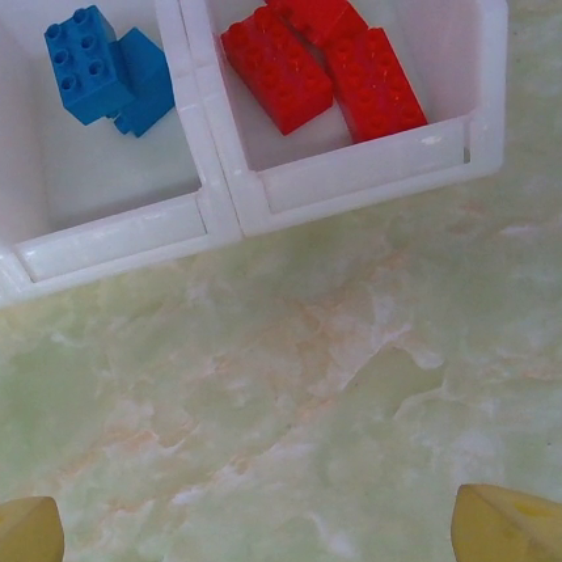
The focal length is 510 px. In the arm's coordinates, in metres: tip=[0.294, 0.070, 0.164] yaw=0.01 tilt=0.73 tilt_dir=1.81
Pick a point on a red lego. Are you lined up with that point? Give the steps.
Red lego: at (284, 77)
Going straight down, the gripper lands at: (321, 479)
Gap right in the image ≈ -0.004 m
Gap up in the image ≈ 0.200 m
Image right, in the arm's axes = (cos(yaw), sin(yaw)) = (cos(0.01), sin(0.01)) = (1.000, 0.010)
Image up, in the arm's axes = (-sin(yaw), cos(yaw)) = (-0.010, 1.000)
Move = gap right · image right + gap up · image up = -0.004 · (1.000, 0.010) + 0.200 · (-0.010, 1.000) = (-0.006, 0.200) m
Target = tip + move = (0.294, 0.070) + (-0.006, 0.200) = (0.288, 0.270) m
Length of the move = √((-0.006)² + 0.200²) = 0.200 m
Lined up (within 0.02 m)? 0.200 ≥ 0.02, so no
